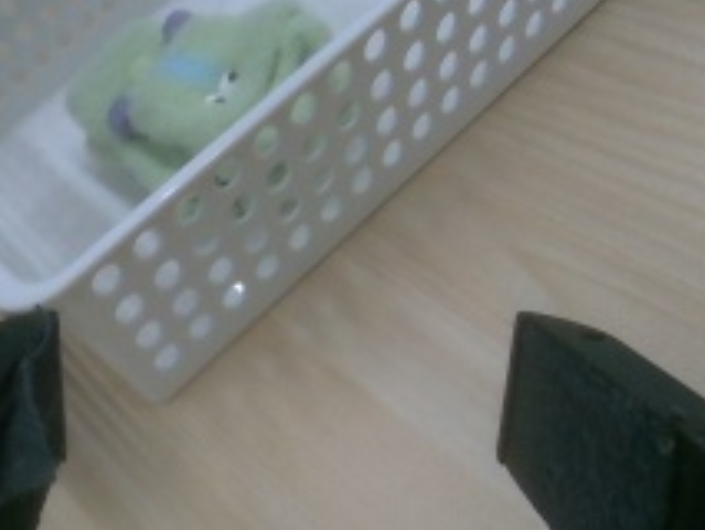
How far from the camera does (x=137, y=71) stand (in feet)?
0.943

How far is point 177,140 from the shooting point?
255 mm

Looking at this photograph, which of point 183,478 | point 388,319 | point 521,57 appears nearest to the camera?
point 183,478

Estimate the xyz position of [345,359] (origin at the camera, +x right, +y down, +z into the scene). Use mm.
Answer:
(-3, 31, 240)

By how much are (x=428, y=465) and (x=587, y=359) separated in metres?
0.136

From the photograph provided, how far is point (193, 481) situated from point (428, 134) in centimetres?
14.6

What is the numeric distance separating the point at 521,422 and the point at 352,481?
0.411 feet

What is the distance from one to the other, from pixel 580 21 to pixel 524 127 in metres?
0.058

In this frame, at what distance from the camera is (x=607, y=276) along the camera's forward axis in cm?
24.2

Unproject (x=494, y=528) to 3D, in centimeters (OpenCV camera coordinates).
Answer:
(3.8, 7.2, 20.3)

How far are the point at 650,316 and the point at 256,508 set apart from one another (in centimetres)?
13.1

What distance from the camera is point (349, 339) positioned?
0.802 feet

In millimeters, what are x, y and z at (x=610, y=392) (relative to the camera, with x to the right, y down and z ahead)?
(27, 14, 83)

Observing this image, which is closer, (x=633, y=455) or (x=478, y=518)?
(x=633, y=455)

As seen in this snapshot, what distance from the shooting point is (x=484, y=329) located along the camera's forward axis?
0.782 feet

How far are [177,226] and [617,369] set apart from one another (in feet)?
0.452

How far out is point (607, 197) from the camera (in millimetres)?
260

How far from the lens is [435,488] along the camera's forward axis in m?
0.211

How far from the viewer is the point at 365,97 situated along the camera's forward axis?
229 mm

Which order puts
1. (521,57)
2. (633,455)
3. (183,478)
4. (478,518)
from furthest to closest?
1. (521,57)
2. (183,478)
3. (478,518)
4. (633,455)

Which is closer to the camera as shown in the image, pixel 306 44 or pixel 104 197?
pixel 306 44

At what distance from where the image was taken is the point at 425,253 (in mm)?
259

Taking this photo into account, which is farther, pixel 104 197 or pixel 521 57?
pixel 104 197
